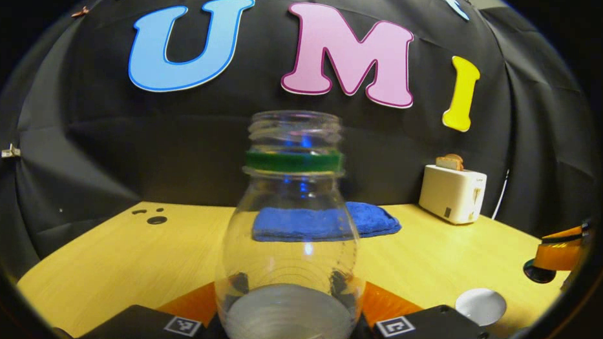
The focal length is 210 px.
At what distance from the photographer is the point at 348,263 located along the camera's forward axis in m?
0.079

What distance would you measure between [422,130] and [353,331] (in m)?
0.631

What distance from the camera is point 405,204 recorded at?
2.113 feet

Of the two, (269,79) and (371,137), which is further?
(371,137)

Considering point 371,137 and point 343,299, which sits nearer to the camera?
point 343,299

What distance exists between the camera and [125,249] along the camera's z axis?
10.14 inches

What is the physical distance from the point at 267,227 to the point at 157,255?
339 millimetres

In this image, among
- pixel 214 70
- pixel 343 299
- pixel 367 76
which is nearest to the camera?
pixel 343 299

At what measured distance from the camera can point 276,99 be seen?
1.446 feet

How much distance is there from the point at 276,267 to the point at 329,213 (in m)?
0.033

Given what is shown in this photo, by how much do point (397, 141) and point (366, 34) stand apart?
0.352m

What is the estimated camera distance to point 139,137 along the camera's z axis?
398 millimetres

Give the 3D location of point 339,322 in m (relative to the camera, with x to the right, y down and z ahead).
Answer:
(0.017, 0.072, 0.063)

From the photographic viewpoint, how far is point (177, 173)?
0.463m

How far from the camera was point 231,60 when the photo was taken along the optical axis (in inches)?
15.14

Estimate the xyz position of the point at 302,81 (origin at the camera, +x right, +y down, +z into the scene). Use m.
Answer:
(0.004, -0.225, 0.430)

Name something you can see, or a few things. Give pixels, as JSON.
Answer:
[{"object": "teacup", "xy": [481, 305]}]

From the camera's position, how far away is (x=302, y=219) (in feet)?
0.262
